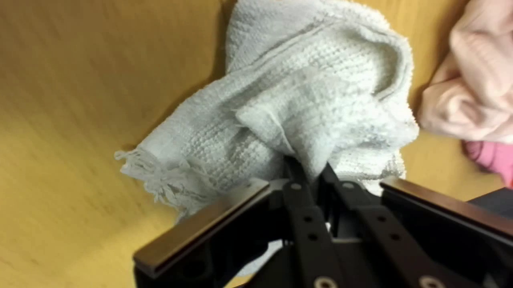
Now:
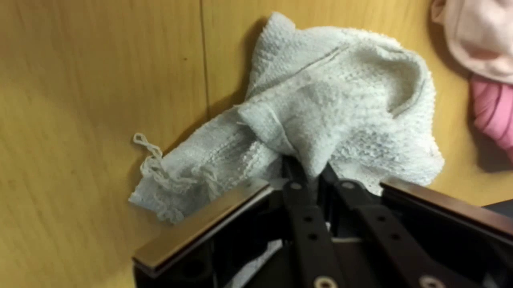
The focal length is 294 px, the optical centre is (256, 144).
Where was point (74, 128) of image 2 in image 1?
hidden
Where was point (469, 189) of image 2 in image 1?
[472, 189]
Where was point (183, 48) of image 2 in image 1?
hidden
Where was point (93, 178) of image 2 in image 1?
hidden
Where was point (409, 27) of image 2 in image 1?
hidden
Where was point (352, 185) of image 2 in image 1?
on the gripper
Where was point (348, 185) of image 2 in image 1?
on the gripper
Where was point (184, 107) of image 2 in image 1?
hidden
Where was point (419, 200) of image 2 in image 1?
on the gripper
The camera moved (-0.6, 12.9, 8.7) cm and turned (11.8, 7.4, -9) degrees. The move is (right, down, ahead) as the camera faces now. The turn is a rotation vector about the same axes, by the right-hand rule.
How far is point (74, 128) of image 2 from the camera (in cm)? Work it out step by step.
In image 1: hidden, so can't triangulate
Estimated depth ≈ 15.7 cm
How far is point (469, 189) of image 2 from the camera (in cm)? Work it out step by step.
In image 1: (472, 189)
Lens distortion: small
Without the rotation = (472, 189) rotated by (-11.8, -7.4, 9) degrees = (416, 278)
Disparity in y = 278 − 189 = 89 px
Pixels from centre = 278 − 144 = 134 px
Depth = (focal length × move down − pixels from centre × move ahead) ÷ disparity = (294 × 12.9 − 134 × 8.7) ÷ 89 = (3792.6 − 1165.8) ÷ 89 = 2626.8 ÷ 89 = 29.5 cm
